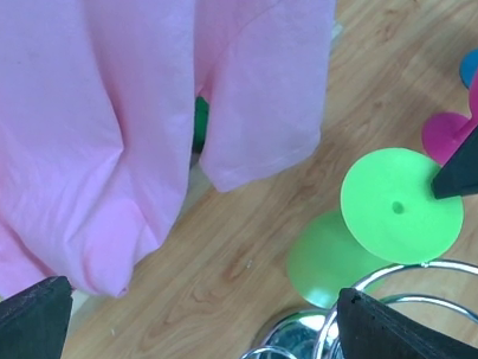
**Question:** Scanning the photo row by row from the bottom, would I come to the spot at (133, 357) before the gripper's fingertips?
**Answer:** Yes.

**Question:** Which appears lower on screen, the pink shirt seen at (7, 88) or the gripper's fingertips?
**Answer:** The gripper's fingertips.

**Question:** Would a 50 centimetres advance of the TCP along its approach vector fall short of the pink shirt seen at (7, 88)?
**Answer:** No.

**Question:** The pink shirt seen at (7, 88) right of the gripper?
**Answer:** No.

